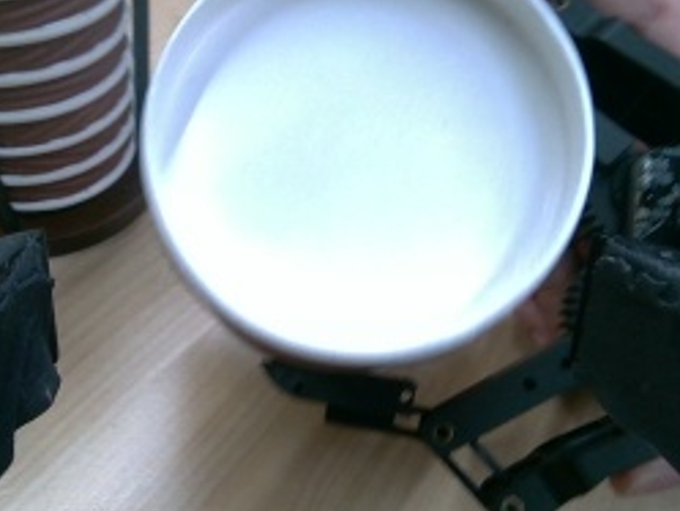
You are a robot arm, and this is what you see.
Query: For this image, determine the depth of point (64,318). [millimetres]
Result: 207 mm
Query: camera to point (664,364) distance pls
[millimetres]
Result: 82 mm
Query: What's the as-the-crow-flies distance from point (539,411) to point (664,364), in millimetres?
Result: 148 mm
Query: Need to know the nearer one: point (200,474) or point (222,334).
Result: point (200,474)
